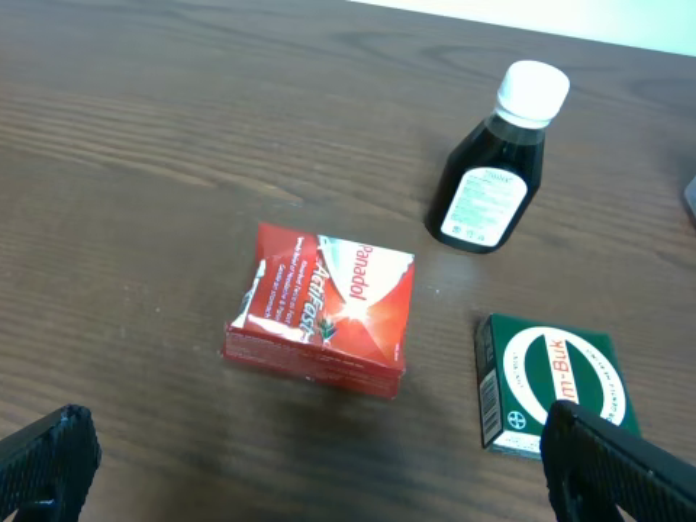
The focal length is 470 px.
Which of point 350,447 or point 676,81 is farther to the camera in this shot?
point 676,81

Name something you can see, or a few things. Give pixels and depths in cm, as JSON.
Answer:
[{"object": "green box", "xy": [554, 384], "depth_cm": 22.2}, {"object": "white cap", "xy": [532, 94], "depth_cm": 23.5}, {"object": "red box", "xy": [326, 308], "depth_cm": 22.2}]

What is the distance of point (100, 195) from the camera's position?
289 mm

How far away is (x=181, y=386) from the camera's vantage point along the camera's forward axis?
0.717 ft

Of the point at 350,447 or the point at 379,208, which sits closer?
the point at 350,447

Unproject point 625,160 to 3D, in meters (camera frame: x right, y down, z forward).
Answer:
(0.226, -0.083, 0.403)

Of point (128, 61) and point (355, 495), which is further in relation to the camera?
point (128, 61)

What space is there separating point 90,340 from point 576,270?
0.946 feet

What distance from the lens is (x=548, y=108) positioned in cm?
23.7

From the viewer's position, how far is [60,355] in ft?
0.71

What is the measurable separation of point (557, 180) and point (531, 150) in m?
0.14

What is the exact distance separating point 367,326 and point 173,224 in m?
0.14

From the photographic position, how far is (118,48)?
406 millimetres

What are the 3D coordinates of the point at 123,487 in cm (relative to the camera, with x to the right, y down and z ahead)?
(-9.3, 9.4, 18.7)

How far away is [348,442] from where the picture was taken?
215 millimetres

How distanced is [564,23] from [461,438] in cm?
51.9

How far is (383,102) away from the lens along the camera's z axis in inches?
16.11

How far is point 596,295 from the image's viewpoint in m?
0.30
